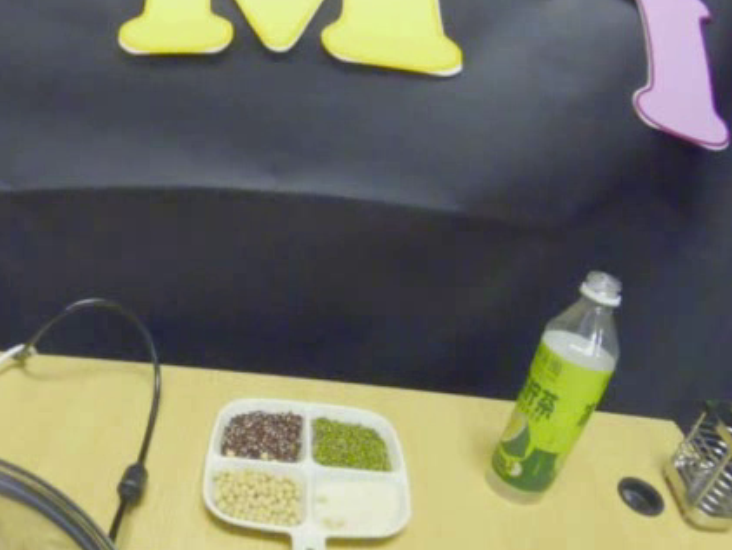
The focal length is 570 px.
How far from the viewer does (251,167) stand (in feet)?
1.892

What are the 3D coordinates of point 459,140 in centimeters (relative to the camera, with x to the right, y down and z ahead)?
(11.5, -17.7, 62.4)

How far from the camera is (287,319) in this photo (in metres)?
0.633

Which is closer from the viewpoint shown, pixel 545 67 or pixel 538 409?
pixel 538 409

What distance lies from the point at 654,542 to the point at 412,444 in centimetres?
26.6

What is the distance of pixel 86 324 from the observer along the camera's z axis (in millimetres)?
559

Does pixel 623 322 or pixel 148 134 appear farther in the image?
pixel 623 322

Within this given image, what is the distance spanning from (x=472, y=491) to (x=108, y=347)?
422 mm

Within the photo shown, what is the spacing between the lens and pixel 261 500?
361 mm

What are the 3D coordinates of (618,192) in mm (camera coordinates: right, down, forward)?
(333, -141, 673)

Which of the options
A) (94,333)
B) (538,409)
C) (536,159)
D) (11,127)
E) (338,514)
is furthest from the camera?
(536,159)

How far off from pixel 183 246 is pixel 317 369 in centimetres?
23.2

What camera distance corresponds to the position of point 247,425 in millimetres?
444

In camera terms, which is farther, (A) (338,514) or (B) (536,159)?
(B) (536,159)

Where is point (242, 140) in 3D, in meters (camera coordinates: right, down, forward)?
(-0.117, -0.164, 0.567)

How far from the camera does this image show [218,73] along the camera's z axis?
54.0 cm

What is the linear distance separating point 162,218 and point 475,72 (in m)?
0.403

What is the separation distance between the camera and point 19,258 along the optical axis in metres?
0.527

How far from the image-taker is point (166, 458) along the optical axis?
40.0 centimetres

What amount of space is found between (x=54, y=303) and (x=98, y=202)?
0.464 feet

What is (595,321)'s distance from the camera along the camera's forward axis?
406mm

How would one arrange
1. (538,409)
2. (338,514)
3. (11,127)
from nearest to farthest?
1. (338,514)
2. (538,409)
3. (11,127)

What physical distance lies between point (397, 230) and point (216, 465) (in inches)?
14.27
